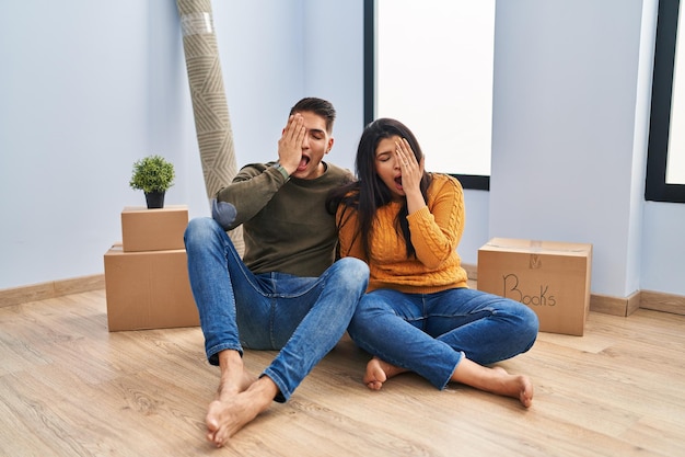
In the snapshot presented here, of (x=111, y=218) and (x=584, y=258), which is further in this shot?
(x=111, y=218)

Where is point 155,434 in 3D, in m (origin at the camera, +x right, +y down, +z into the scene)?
(-0.41, 0.45, 1.37)

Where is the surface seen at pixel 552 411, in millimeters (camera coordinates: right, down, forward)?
(503, 439, 1483)

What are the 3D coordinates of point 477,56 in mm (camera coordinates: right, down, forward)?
(648, -824, 2965)

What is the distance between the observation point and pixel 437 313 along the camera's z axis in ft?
5.86

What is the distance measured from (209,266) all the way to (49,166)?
1378 millimetres

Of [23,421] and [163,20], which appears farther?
[163,20]

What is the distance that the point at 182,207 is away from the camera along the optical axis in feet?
7.49

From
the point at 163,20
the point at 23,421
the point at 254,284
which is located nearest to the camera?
the point at 23,421

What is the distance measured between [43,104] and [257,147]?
1146 mm

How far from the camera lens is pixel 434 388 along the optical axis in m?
1.62

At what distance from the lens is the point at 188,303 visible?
220 cm

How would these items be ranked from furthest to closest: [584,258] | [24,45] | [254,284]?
[24,45] > [584,258] > [254,284]

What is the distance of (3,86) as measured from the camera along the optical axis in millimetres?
2434

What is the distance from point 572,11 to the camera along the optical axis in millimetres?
2373

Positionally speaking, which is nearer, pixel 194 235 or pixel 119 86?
pixel 194 235

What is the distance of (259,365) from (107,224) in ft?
4.40

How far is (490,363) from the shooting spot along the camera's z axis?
5.85ft

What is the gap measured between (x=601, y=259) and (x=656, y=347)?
1.62ft

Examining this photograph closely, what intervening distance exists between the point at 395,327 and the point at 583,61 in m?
1.41

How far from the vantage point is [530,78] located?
2523mm

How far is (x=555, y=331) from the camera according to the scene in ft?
7.05

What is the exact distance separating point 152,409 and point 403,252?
787 mm
